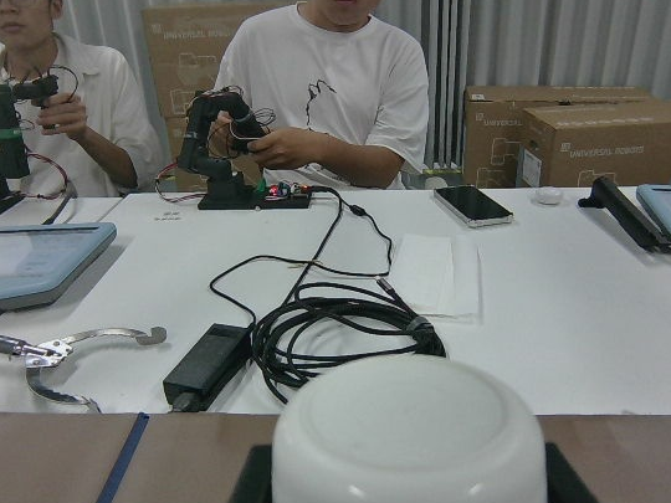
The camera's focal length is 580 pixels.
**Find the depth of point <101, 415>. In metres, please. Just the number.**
0.462

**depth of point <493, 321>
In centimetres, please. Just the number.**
68.3

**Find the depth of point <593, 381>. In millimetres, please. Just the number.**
580

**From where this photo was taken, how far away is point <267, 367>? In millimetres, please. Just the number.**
613

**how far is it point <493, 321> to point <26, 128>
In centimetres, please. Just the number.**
110.1

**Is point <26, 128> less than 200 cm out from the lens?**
Yes.

